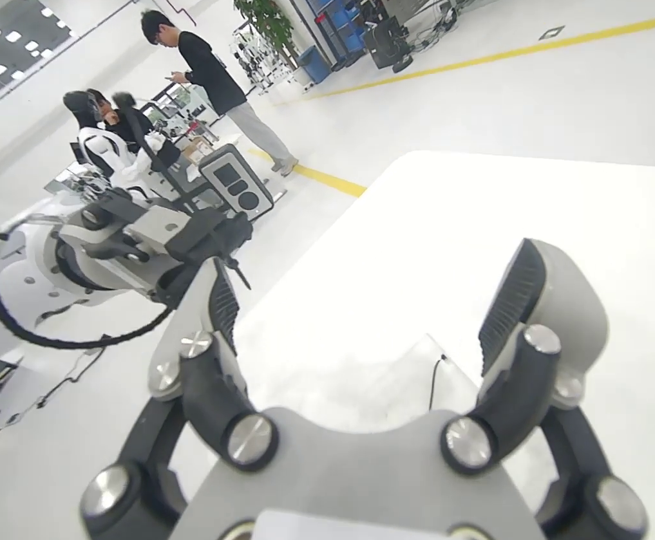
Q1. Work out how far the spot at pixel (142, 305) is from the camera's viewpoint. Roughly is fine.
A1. approx. 3.2 m

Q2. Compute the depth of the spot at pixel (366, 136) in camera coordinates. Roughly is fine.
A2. approx. 2.5 m

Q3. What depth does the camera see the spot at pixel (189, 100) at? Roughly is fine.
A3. approx. 4.7 m

